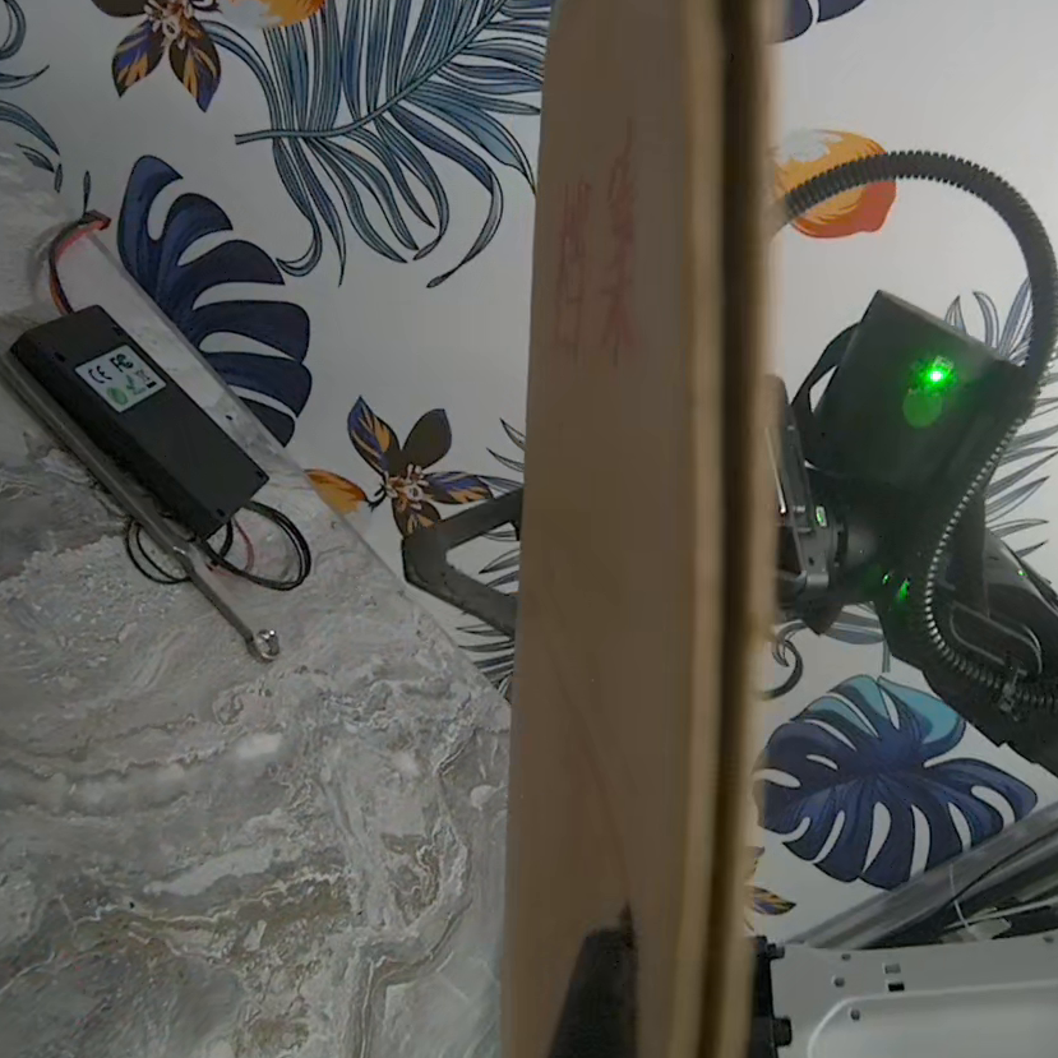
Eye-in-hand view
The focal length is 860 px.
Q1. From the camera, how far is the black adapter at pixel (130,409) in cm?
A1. 49.7

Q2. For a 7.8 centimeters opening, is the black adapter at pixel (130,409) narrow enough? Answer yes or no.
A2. Yes

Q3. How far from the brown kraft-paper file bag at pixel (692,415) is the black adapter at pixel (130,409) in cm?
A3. 52.3

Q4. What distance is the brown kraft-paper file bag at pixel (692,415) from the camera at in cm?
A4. 7.2

